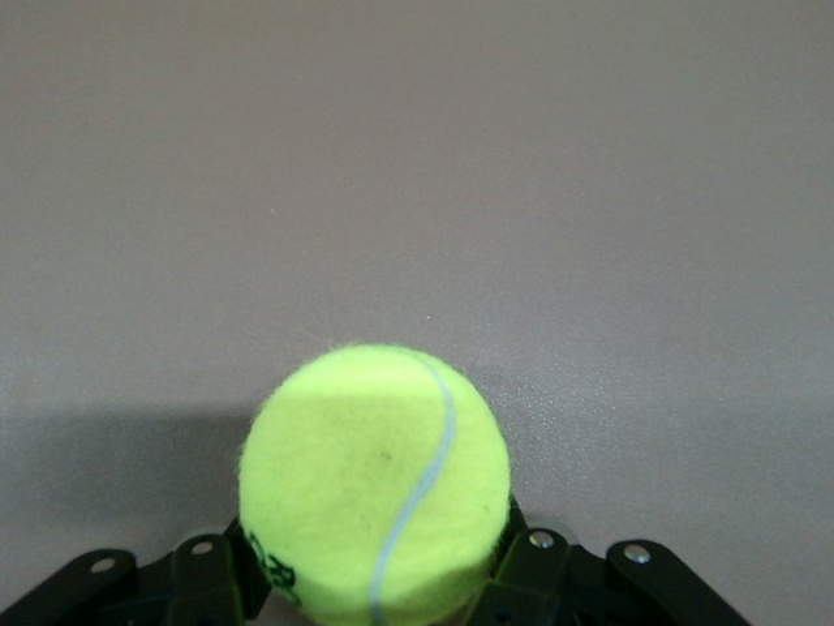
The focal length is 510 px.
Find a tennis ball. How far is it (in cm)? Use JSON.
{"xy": [374, 462], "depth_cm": 10.0}
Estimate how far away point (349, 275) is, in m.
0.174
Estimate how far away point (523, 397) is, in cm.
16.7
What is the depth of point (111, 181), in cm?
17.7
